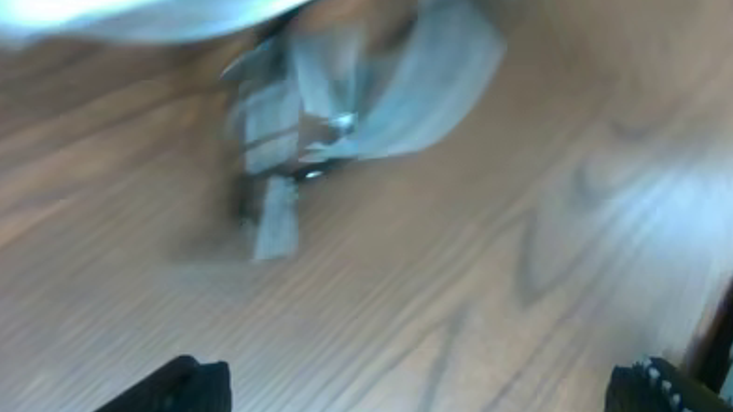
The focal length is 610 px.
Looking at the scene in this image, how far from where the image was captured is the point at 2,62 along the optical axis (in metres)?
0.274

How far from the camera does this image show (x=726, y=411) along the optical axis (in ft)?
0.235

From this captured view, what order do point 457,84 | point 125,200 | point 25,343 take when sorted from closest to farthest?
point 25,343 < point 125,200 < point 457,84

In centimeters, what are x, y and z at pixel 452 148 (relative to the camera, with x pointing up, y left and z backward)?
(3.8, -5.6, -39.0)

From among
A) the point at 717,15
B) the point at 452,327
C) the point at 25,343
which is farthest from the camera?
the point at 717,15

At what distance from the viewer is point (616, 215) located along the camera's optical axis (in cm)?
46.2

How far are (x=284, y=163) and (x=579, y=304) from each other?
0.782 feet

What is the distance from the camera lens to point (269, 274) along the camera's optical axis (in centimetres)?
31.9

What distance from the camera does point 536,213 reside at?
41.9 centimetres

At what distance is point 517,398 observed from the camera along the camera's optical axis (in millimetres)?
388

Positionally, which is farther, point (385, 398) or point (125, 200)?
point (385, 398)

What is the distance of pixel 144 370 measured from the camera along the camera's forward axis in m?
0.285

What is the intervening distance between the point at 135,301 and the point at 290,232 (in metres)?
0.082

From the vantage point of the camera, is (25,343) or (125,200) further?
(125,200)

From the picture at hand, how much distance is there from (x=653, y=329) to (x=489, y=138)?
0.211m

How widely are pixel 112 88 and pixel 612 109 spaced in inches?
14.67

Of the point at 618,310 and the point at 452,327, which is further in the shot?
the point at 618,310

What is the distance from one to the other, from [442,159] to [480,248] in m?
0.063

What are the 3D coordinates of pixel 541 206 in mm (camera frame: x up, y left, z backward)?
(0, -125, -424)

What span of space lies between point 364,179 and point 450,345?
0.113 metres

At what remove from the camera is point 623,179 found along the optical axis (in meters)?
0.474

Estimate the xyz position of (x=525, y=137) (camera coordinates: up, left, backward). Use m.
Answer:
(0.050, -0.114, -0.425)

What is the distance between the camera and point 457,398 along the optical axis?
14.38 inches
